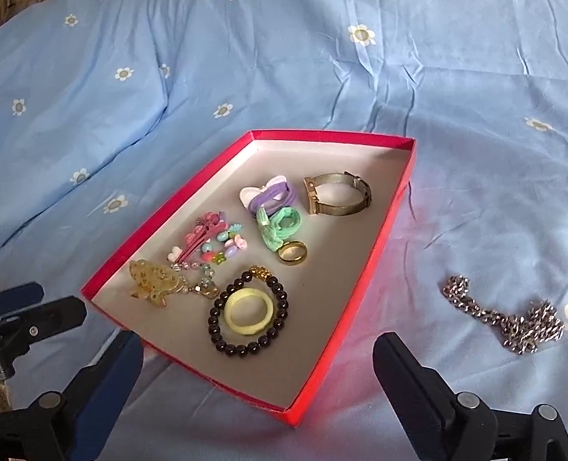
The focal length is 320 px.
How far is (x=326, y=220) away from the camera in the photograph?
10.82 inches

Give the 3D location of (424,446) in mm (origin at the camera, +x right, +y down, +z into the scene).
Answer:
(39, 56, 64)

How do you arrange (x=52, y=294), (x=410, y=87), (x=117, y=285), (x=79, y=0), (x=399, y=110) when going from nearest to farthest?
(x=117, y=285)
(x=52, y=294)
(x=399, y=110)
(x=410, y=87)
(x=79, y=0)

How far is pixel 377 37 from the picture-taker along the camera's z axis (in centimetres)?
46.7

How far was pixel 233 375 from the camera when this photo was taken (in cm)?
17.8

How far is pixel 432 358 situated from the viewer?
0.151 meters

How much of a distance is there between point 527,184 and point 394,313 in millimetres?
208

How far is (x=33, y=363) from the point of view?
24.3 cm

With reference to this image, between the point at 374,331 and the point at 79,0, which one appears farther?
the point at 79,0

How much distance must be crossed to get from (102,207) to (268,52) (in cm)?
43.9

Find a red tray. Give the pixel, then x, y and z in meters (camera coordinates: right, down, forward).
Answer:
(355, 298), at (0.041, 0.039, 0.178)

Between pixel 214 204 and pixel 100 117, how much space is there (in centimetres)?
54.8

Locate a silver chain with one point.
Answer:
(502, 320)

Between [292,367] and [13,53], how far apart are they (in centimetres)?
94.1

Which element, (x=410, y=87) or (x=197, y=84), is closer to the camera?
(x=410, y=87)

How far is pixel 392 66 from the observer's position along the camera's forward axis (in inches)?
18.45

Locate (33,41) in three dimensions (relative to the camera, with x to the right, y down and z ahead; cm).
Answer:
(-65.1, -52.7, 54.5)

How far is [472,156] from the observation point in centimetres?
30.7

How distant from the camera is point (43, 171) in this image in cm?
54.3
